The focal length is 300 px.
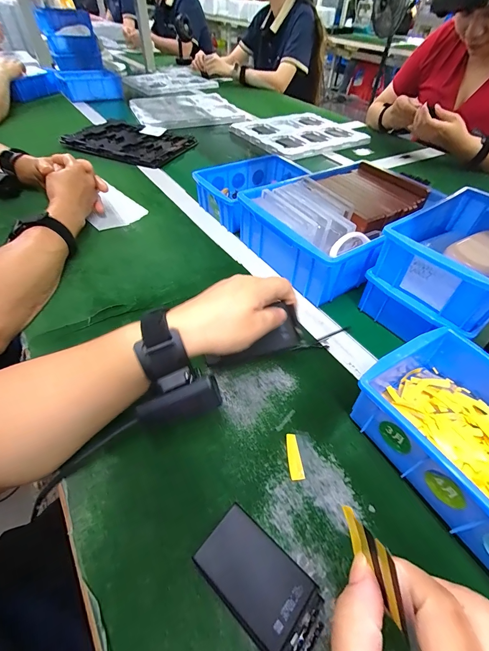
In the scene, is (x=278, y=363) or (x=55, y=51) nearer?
(x=278, y=363)

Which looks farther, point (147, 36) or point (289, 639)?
point (147, 36)

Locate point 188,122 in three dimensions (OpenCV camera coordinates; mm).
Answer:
(-172, -624, 916)

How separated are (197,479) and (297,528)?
3.55 inches

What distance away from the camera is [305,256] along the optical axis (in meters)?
0.377

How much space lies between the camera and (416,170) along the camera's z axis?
0.812 metres

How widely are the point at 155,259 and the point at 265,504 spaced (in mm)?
379

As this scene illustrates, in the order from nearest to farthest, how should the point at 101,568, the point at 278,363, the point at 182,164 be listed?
the point at 101,568
the point at 278,363
the point at 182,164

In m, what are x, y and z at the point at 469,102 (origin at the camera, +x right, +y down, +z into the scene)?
(0.588, -0.583, 0.778)

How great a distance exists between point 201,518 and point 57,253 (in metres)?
0.373

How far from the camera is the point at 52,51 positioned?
55.83 inches

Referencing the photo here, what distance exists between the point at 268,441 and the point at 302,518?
66 mm

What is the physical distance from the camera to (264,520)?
0.241 metres

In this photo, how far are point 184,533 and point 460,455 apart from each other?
0.788ft

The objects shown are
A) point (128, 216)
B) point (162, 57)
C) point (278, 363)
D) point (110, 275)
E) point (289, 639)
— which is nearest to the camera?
point (289, 639)

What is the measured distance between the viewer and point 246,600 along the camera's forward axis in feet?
0.661

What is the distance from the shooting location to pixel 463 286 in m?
0.288

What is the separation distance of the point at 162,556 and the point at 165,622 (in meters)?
0.036

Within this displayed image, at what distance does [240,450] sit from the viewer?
0.276 metres

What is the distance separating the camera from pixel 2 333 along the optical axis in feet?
1.082

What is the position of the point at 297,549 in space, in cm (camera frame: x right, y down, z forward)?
(4.1, 17.2, 22.9)

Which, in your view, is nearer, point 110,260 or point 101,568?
point 101,568

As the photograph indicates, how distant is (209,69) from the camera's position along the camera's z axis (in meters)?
1.280
